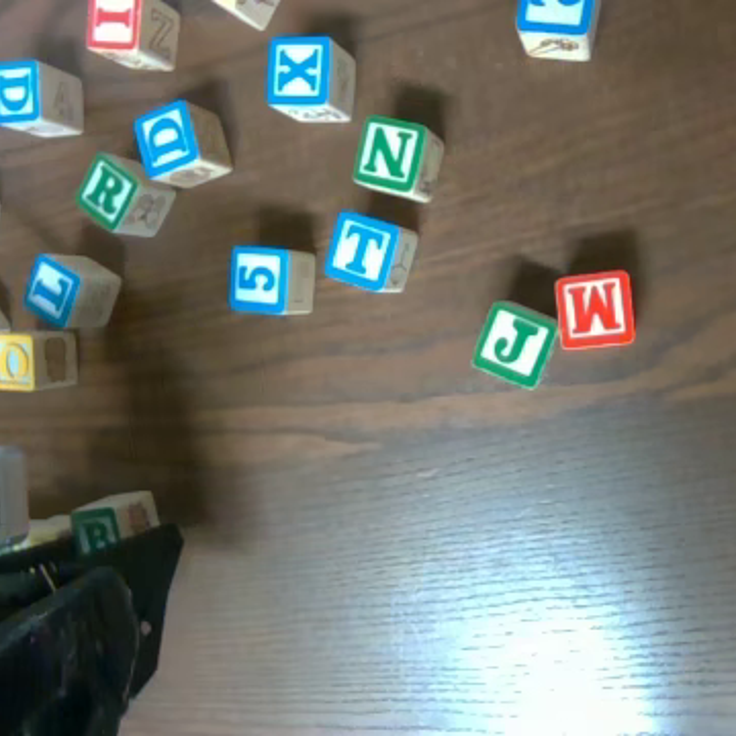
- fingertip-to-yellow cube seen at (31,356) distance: 341 mm
